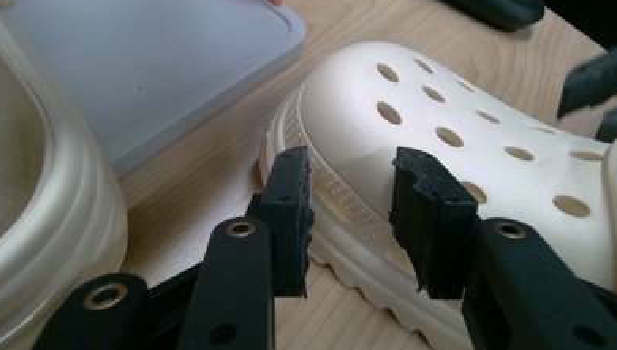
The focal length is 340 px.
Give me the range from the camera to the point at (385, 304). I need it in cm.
14 cm

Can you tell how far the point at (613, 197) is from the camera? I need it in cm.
8 cm

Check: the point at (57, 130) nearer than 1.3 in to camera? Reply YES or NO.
NO

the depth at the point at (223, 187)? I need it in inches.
6 in

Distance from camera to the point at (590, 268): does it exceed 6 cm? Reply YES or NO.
YES

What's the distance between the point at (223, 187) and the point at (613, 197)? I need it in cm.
14 cm

